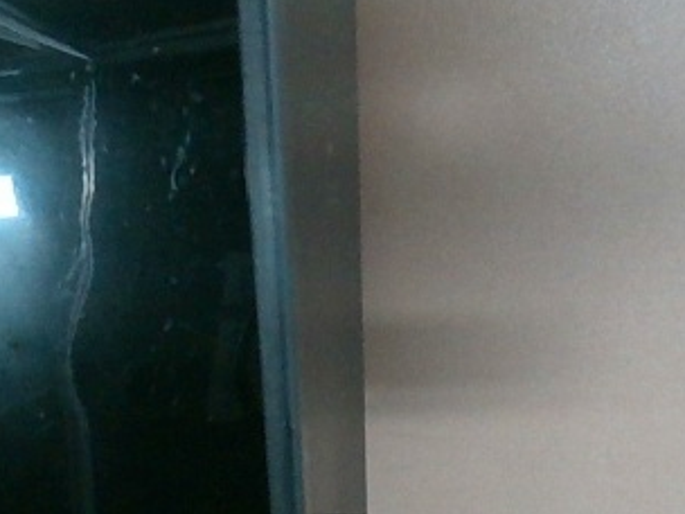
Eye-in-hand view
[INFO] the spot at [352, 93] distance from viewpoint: 0.18 m.
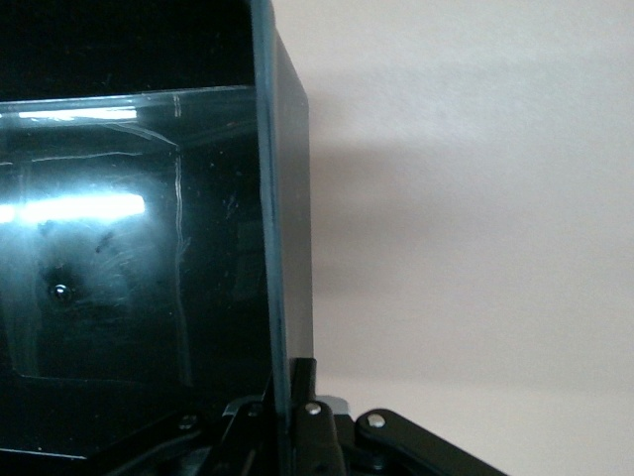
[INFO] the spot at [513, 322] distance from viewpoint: 0.32 m.
